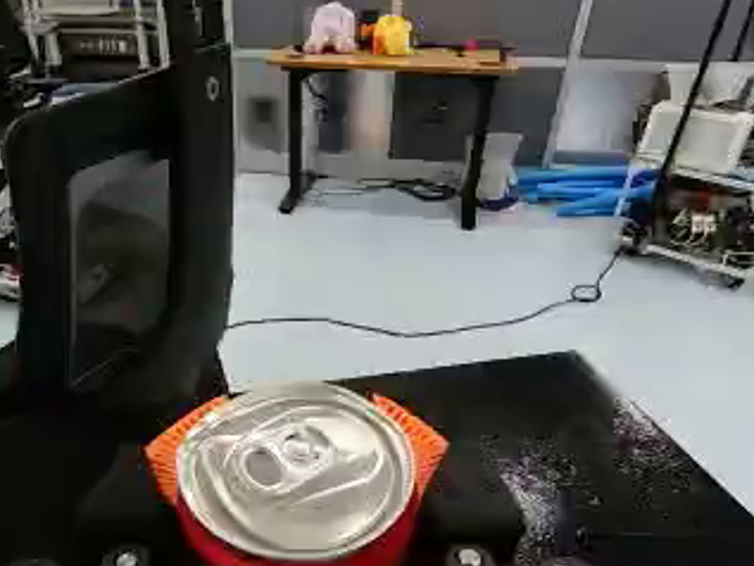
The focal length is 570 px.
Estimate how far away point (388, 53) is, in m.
2.371
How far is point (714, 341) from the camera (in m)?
1.929
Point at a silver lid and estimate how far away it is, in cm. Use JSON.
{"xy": [296, 469], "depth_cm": 13.1}
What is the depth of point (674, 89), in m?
2.115
